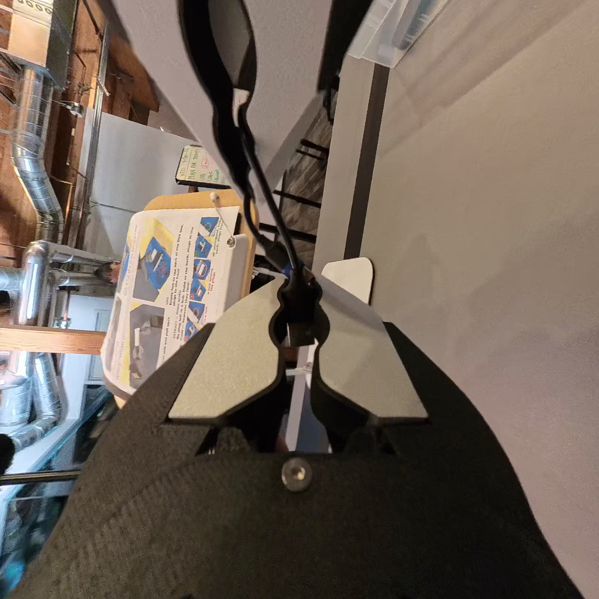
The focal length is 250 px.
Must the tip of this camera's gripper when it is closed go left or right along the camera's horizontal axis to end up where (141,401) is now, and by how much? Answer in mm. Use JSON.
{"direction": "left", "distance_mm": 42}

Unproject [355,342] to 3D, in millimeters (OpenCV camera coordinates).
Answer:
(19, 14, 85)

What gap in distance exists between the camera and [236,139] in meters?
0.102

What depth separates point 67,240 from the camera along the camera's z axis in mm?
3379

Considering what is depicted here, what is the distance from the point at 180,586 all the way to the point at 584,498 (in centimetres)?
19.3

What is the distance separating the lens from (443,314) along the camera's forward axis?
218 millimetres

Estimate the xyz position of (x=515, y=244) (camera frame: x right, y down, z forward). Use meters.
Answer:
(0.148, -0.038, 0.172)

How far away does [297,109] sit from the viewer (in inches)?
3.13

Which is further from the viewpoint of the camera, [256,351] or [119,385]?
[119,385]

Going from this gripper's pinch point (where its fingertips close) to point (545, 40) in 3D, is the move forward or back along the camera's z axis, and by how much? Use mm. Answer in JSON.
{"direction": "forward", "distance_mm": 28}

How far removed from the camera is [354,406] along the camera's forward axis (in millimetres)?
65

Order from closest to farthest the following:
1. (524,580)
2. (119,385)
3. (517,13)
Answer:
1. (524,580)
2. (517,13)
3. (119,385)

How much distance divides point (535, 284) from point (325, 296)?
5.77 inches

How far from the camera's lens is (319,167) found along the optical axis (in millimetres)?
3027

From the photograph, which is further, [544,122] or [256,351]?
[544,122]

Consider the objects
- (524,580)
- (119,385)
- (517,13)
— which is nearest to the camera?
(524,580)

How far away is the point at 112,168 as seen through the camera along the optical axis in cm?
378.2

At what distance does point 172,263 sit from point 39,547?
5.777 metres

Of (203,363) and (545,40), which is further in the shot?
(545,40)

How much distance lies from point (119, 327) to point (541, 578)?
0.488 meters

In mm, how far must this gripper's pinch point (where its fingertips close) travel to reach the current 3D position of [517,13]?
270

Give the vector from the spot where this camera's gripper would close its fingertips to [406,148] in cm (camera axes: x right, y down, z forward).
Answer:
(12.5, -16.6, 15.2)

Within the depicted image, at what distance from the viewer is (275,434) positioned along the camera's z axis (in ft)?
0.445

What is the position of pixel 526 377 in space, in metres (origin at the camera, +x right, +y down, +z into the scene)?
(0.141, 0.048, 0.156)

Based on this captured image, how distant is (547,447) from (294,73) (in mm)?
217

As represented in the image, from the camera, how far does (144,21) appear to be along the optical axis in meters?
0.068

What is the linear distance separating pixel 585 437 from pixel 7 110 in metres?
4.936
